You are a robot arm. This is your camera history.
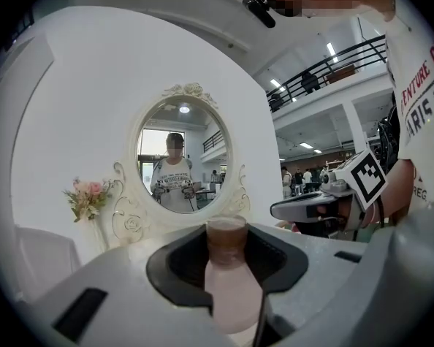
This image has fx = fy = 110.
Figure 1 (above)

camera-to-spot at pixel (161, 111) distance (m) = 0.486
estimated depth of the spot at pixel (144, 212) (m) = 0.393
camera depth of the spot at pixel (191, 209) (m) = 0.512
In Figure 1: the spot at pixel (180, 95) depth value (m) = 0.497
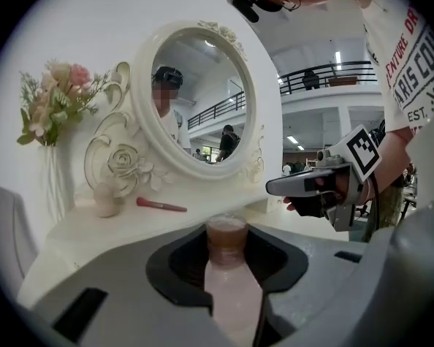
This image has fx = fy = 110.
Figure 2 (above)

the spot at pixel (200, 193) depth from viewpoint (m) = 0.336
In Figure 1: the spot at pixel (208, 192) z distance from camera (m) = 0.569
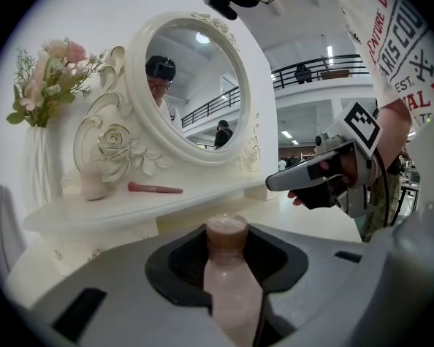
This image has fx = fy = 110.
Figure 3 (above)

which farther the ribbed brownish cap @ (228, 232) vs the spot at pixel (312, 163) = spot at pixel (312, 163)
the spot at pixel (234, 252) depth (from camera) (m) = 0.082
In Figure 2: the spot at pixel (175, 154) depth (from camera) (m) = 0.262
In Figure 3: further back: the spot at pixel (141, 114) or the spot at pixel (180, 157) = spot at pixel (180, 157)
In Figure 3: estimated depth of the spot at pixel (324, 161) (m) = 0.101
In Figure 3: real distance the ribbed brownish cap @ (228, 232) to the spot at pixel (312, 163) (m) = 0.130
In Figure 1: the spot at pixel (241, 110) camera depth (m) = 0.752
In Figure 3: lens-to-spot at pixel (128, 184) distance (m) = 0.195
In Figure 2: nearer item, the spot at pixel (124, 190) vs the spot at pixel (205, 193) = spot at pixel (124, 190)
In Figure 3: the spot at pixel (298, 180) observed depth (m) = 0.128
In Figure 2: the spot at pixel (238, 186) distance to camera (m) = 0.460
